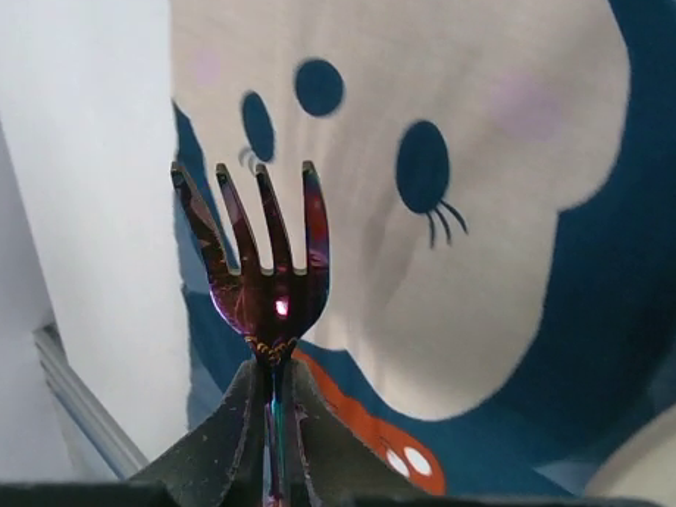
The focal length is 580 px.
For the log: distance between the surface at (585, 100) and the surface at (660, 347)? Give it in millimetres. 44mm
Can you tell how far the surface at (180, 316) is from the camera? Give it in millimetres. 256mm
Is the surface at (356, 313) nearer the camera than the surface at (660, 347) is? No
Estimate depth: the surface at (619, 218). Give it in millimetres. 99mm
